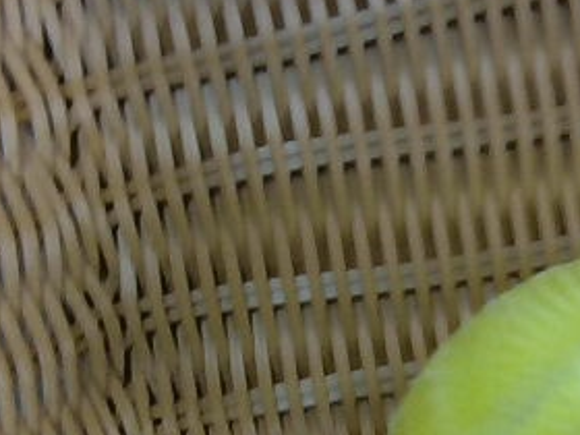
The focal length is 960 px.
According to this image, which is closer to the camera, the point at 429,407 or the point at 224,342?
the point at 429,407

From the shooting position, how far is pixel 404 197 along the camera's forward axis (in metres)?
0.20

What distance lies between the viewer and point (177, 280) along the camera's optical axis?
20.3cm

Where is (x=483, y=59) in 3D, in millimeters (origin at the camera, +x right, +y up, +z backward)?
(39, 32, -192)

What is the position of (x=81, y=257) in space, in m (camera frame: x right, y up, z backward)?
(-0.042, -0.008, -0.199)

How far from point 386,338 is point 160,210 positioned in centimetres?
5.4

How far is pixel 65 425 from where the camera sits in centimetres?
19.1

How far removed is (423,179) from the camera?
19.5 centimetres

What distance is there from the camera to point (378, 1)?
194mm

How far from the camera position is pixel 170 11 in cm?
19.7

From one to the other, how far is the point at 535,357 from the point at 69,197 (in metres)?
0.10

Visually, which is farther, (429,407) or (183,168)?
(183,168)

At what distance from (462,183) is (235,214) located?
0.154ft

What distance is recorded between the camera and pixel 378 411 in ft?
0.66

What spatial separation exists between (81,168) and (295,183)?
0.143ft

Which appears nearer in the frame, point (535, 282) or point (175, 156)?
point (535, 282)

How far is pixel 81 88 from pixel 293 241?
2.05 inches

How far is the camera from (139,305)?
8.03 inches

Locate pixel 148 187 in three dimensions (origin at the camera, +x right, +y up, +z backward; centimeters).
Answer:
(-2.9, 0.6, -20.1)

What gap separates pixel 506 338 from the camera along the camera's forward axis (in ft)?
0.50

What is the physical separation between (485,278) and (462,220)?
0.01m
